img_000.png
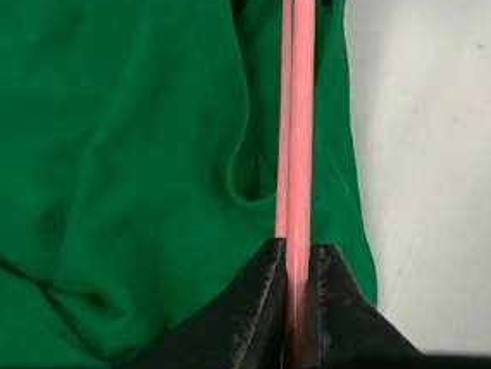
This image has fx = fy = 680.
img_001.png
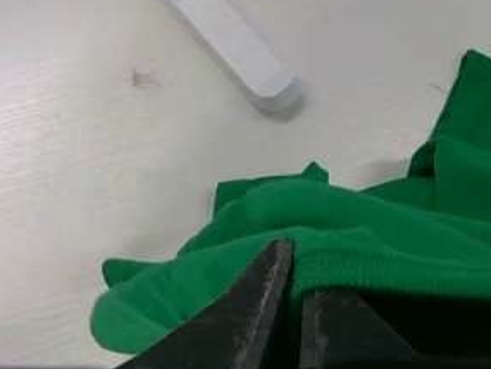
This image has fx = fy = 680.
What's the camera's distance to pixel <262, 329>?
Approximately 9.4 centimeters.
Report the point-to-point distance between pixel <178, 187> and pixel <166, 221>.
Approximately 2.4 centimeters.
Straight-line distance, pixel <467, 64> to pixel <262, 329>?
Approximately 43.4 centimeters.
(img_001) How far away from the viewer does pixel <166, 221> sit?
Approximately 45.2 centimeters.
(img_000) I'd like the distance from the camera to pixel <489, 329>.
Approximately 35.6 centimeters.
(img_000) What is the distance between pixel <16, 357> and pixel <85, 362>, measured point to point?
Approximately 3.0 centimeters.
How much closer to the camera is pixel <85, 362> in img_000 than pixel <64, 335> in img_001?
11.6 centimeters.
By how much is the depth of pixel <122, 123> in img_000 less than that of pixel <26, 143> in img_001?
12.3 centimeters.
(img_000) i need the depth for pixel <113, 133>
Approximately 32.5 centimeters.
